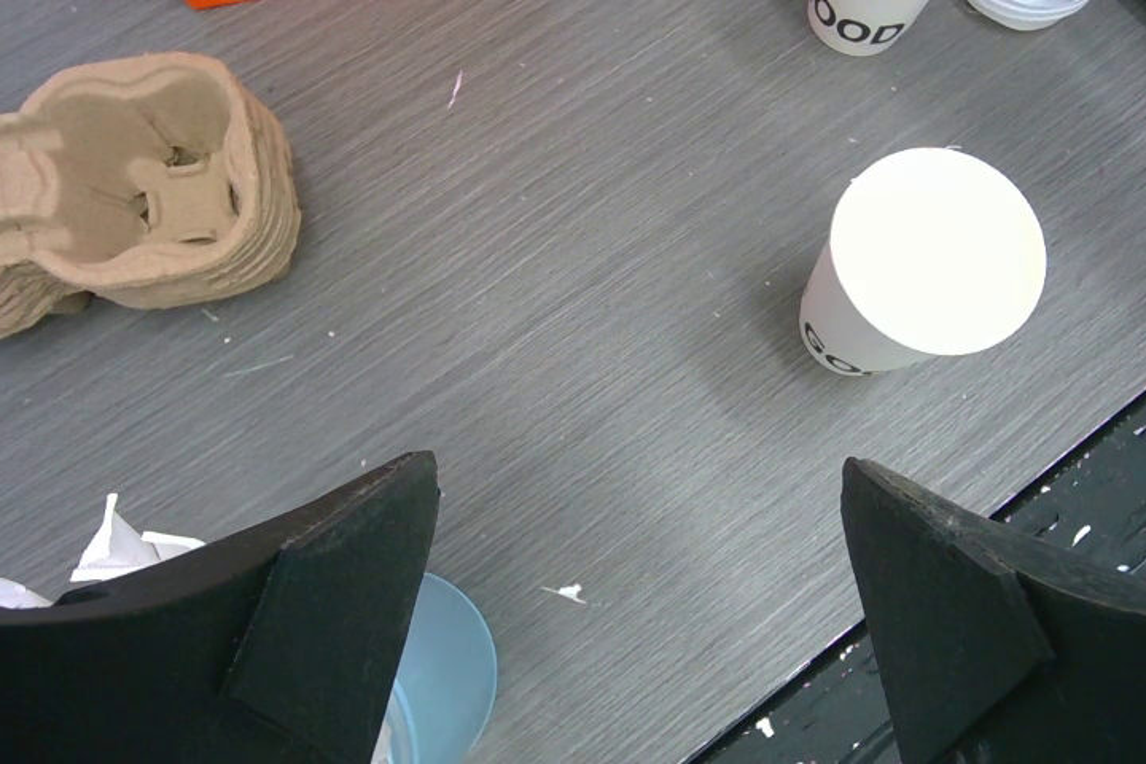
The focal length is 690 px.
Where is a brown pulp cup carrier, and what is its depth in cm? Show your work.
Position in the image: (136, 206)
Endpoints: (100, 64), (143, 308)
Size in pixels = √((143 - 100)² + (308 - 64)²) = 248 px
Actual size ≈ 11.0 cm
Distance from the camera = focal length × actual size / size in pixels = 690 × 11.0 / 248 = 30.6 cm
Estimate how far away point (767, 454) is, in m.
0.37
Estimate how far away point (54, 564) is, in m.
0.34
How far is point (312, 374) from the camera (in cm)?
36.7
